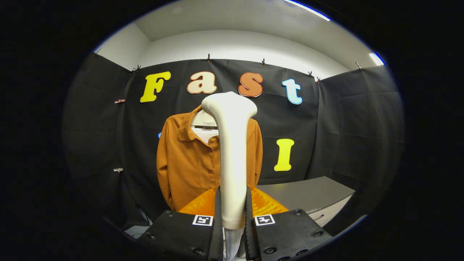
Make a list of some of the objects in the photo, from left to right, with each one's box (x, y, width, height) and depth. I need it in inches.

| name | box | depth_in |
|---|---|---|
| yellow letter | [140, 71, 31, 32] | 30.9 |
| brown button jacket | [156, 105, 107, 106] | 16.6 |
| yellow letter | [187, 71, 30, 23] | 33.4 |
| yellow letter | [274, 139, 20, 32] | 36.4 |

